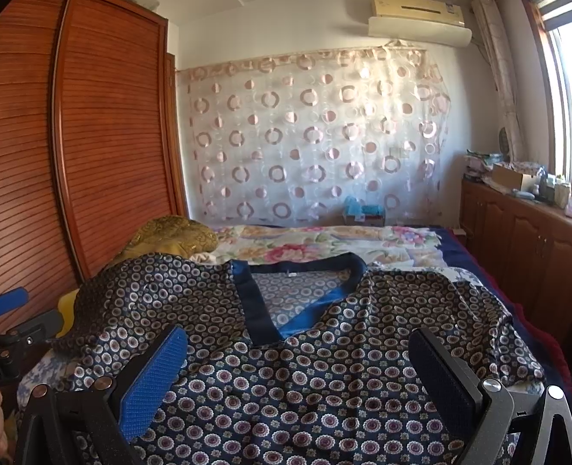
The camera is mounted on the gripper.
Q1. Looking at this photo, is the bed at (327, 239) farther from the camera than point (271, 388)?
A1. yes

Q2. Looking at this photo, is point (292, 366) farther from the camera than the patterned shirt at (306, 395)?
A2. yes

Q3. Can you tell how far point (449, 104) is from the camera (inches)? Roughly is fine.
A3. about 67 inches

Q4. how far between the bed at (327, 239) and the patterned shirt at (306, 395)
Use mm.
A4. about 1188 millimeters

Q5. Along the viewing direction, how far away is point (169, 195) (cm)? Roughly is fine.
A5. about 140 centimeters

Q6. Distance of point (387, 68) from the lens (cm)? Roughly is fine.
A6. about 174 centimeters

